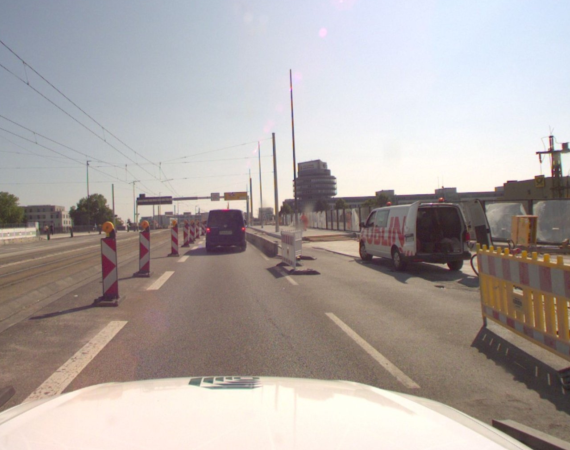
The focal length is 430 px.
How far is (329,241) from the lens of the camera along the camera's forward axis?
1123 inches

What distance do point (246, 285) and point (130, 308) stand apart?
3162mm

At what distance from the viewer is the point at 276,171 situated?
43.0 m

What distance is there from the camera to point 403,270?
44.3 feet

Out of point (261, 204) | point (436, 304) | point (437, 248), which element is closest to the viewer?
point (436, 304)

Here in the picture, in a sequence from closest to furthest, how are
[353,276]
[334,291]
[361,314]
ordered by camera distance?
[361,314] → [334,291] → [353,276]

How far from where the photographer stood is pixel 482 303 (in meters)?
6.47

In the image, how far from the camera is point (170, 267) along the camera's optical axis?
13.4 meters

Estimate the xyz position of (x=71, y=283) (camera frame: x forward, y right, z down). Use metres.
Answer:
(9.53, -5.03, 1.37)

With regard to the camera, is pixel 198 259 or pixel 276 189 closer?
pixel 198 259

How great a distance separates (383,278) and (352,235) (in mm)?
19936

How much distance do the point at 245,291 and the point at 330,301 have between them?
1827 millimetres

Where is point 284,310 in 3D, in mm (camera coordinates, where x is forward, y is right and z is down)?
(7186, -67, 1371)

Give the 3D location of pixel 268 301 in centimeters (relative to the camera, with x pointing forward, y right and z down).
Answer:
(783, -35, 135)

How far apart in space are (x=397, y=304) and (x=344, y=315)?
136cm

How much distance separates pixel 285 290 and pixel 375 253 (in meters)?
7.13

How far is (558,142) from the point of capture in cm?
3022

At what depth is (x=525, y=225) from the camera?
1722cm

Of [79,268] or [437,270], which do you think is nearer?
[79,268]

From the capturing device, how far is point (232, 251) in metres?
20.2

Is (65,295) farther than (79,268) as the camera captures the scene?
No

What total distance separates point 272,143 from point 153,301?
119 ft

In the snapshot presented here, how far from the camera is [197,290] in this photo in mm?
9024
